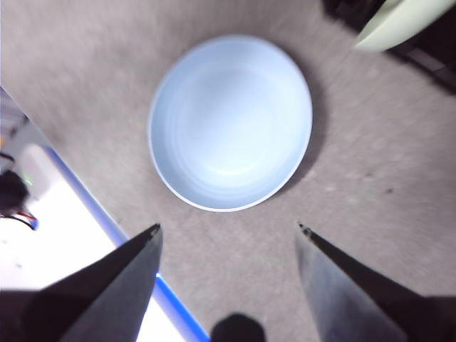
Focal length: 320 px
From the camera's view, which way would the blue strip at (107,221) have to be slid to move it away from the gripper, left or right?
left
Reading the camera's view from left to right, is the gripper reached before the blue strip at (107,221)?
no
